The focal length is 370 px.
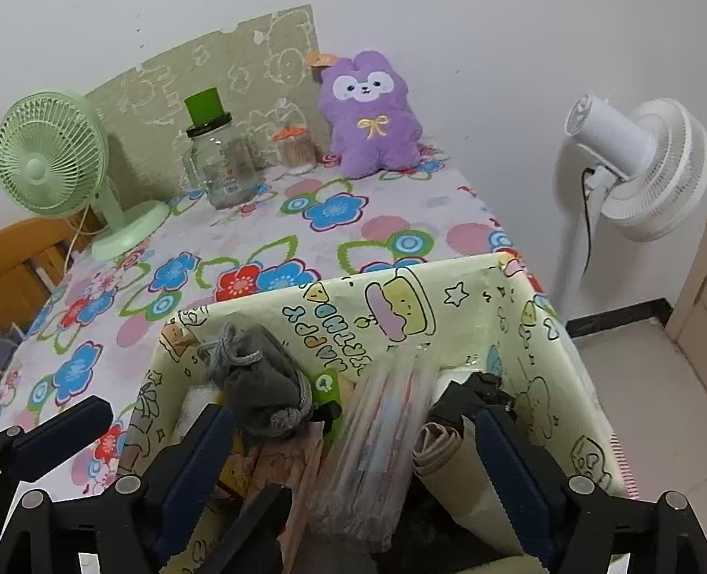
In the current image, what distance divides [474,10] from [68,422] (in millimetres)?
722

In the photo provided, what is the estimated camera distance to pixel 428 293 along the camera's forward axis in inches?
7.29

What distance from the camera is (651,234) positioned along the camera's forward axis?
0.461m

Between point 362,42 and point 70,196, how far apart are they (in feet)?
1.712

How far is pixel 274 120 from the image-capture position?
1.948 feet

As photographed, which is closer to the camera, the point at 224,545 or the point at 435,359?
the point at 224,545

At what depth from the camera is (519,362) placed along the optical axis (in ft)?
0.519

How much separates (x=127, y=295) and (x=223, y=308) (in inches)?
12.56

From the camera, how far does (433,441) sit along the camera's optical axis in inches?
4.92

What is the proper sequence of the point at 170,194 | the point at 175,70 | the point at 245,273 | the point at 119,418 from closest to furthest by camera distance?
the point at 119,418 → the point at 245,273 → the point at 175,70 → the point at 170,194

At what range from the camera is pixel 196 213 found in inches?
22.00

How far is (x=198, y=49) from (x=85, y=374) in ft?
1.755

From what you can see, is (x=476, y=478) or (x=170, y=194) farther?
(x=170, y=194)

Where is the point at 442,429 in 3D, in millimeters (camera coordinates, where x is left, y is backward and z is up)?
(-33, -125, -52)

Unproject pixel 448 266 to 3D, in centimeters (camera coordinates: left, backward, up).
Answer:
(-4.8, -18.0, 1.1)

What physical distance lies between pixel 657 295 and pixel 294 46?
1.303m

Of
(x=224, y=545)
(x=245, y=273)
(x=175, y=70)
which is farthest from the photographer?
(x=175, y=70)

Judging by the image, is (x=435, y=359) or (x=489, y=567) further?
(x=435, y=359)

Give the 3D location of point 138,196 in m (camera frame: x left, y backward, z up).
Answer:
(0.442, -0.649, 0.194)

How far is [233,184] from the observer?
0.516 metres

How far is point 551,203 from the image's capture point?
72.2 centimetres

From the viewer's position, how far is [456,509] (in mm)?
116

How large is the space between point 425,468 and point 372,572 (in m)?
0.088
